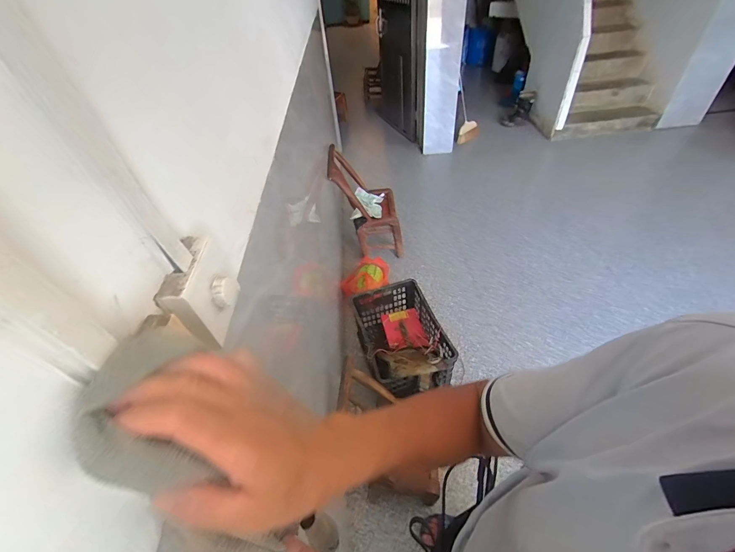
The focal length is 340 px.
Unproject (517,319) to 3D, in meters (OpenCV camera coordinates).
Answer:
(0.818, 0.237, 1.823)

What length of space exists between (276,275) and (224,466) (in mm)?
1579

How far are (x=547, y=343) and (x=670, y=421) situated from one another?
1.678 meters

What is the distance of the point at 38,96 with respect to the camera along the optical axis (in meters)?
0.203

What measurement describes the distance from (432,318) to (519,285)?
25.19 inches

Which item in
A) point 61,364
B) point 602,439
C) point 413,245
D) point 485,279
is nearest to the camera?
point 61,364

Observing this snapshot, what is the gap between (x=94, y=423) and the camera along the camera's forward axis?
181 mm

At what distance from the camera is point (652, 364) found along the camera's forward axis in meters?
0.228

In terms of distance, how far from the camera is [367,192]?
2224 millimetres

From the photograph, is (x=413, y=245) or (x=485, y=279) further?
(x=413, y=245)

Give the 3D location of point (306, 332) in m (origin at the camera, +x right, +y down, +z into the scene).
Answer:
(-0.313, 0.289, 1.726)

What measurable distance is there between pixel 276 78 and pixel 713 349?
1.072 metres

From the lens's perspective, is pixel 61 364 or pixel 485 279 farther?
pixel 485 279

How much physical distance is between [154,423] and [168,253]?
15.3 cm

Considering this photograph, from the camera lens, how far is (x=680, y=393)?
8.20 inches

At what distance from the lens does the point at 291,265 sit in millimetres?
1784

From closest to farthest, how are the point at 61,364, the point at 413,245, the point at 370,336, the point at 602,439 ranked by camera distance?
the point at 61,364, the point at 602,439, the point at 370,336, the point at 413,245

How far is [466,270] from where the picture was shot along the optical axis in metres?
2.122

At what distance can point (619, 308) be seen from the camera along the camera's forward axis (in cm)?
182.3

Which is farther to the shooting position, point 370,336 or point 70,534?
point 370,336

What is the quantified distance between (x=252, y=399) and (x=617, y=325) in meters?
2.024

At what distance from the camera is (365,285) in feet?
6.080

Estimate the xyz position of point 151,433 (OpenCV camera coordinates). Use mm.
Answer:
(-123, 90, 190)
